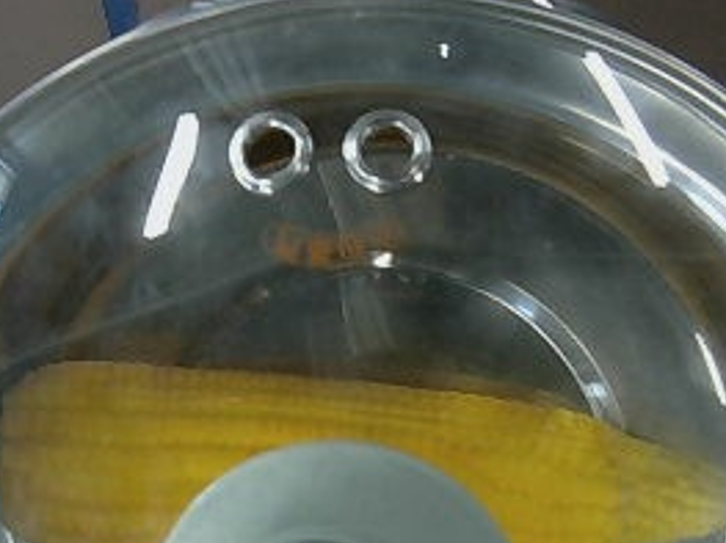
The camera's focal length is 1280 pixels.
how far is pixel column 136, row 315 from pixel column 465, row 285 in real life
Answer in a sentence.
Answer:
Taking depth into account, pixel column 465, row 285 and pixel column 136, row 315 are 0.083 m apart.
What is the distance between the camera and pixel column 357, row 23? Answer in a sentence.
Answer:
Pixel column 357, row 23 has a depth from the camera of 0.255 m.
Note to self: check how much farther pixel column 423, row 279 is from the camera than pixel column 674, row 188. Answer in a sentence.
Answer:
Subtracting the depth of pixel column 674, row 188 from that of pixel column 423, row 279 gives 0.068 m.
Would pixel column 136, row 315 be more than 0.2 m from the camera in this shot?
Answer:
Yes.
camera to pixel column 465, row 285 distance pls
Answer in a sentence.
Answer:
The distance between the lens and pixel column 465, row 285 is 0.327 m.
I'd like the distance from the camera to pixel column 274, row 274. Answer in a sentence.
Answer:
Pixel column 274, row 274 has a depth from the camera of 0.325 m.
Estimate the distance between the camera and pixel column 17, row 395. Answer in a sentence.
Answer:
The image puts pixel column 17, row 395 at a depth of 0.299 m.
